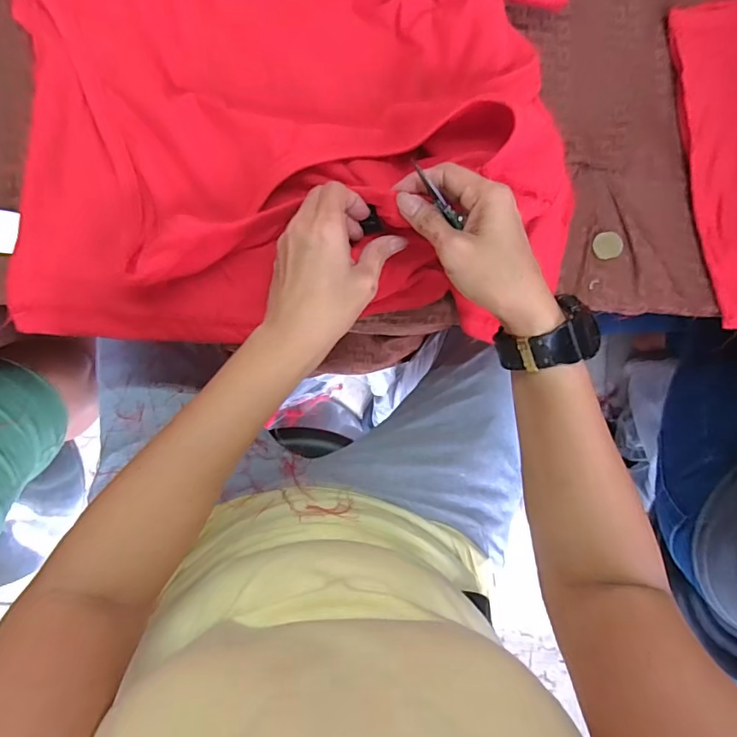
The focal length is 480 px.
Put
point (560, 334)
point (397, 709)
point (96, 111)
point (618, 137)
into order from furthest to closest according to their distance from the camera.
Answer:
point (618, 137)
point (96, 111)
point (560, 334)
point (397, 709)

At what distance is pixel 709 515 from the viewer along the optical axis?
59.4 centimetres

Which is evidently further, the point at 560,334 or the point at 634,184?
the point at 634,184

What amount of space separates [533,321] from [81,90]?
1.271 feet

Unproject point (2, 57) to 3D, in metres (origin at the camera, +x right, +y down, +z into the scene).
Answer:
(-0.297, -0.253, 0.356)

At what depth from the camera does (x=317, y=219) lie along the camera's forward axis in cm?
33.4

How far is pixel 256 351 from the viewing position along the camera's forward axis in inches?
12.97

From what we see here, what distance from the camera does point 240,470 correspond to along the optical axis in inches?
20.03

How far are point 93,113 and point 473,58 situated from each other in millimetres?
324

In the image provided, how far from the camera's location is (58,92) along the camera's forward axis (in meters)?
0.356

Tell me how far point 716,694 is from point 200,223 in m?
0.401

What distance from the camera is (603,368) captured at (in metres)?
1.181

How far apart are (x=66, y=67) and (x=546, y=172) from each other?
1.282 feet

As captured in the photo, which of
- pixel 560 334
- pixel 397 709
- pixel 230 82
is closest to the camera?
pixel 397 709

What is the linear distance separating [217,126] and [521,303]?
27.6 centimetres

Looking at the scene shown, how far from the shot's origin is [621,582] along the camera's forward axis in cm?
34.4

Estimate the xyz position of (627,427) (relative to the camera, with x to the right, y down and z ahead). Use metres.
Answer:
(0.550, 0.117, 1.065)

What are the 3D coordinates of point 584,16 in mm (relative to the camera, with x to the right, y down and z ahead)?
(221, -363, 474)

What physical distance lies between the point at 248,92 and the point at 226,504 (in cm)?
37.9

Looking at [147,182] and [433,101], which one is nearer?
[147,182]

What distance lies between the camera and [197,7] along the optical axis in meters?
0.390

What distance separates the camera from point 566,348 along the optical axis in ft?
1.065

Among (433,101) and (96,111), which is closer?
(96,111)
